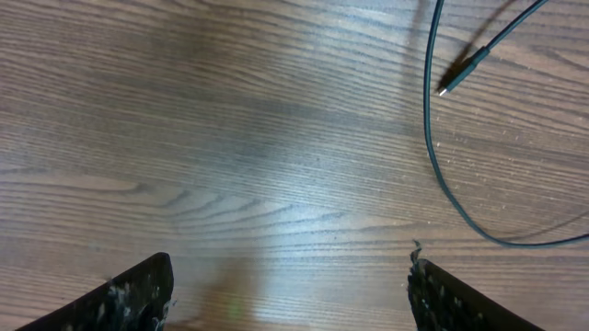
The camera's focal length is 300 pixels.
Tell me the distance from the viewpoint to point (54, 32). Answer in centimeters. 20.5 centimeters.
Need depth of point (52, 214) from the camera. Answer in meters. 0.273 meters.
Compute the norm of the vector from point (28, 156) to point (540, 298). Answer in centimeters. 52.9 centimeters.
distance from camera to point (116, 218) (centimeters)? 27.5 centimeters.
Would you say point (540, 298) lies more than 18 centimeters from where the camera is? Yes.
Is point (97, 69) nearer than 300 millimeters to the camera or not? Yes.
